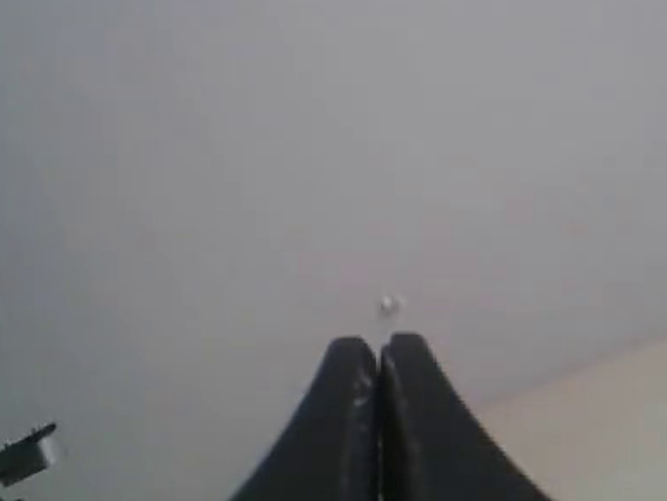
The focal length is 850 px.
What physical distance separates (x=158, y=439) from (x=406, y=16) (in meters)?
0.591

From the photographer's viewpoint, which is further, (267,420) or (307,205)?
(267,420)

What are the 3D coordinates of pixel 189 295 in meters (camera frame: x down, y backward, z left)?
(0.045, -0.893, 0.147)

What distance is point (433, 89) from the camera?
2.215ft

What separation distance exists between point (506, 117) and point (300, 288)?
0.279 meters

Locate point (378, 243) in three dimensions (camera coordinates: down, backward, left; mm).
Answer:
(-6, -776, -41)

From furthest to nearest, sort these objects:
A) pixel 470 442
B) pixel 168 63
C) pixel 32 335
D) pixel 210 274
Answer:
1. pixel 32 335
2. pixel 210 274
3. pixel 168 63
4. pixel 470 442

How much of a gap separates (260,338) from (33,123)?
0.310 m

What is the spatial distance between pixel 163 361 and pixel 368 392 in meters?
0.878

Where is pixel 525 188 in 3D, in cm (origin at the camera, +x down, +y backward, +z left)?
(-5.1, -69.2, -15.7)

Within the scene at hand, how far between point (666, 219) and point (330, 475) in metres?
0.635

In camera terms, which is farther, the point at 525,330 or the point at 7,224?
the point at 7,224

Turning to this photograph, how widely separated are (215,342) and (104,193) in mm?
192

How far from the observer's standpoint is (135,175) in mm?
835

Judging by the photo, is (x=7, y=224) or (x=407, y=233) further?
(x=7, y=224)

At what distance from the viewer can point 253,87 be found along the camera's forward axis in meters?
0.738

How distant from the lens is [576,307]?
2.399 feet

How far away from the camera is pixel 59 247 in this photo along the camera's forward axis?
91.8cm

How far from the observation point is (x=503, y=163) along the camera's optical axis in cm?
68.7

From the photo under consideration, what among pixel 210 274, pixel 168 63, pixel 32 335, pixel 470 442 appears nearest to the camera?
pixel 470 442

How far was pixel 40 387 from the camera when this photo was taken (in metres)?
1.035

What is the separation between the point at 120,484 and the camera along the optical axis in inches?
42.12

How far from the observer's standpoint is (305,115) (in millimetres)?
734
